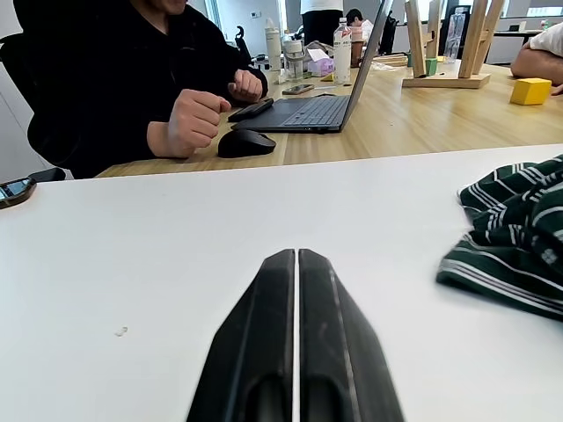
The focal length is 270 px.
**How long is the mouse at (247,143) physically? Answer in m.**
Approximately 0.088m.

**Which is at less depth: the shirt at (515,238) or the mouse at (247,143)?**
The shirt.

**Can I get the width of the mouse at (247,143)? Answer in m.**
Approximately 0.043m.

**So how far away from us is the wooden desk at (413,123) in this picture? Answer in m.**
Approximately 0.466m.

